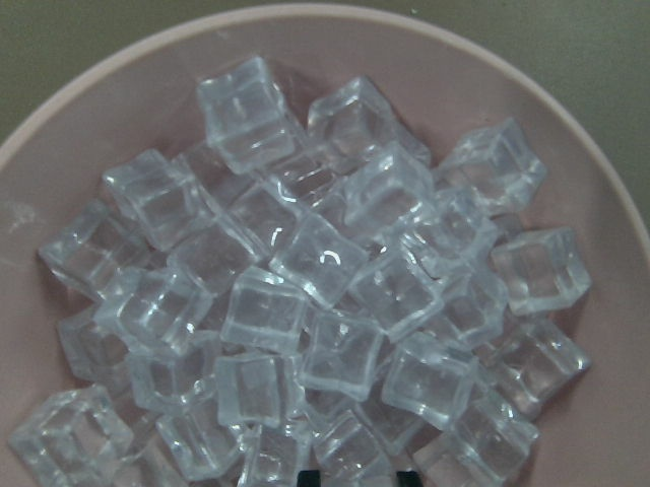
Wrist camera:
The range from the camera to the ice located at column 540, row 266 is 6.2 in.
From the image, the width of the ice located at column 540, row 266 is estimated at 1.0 in.
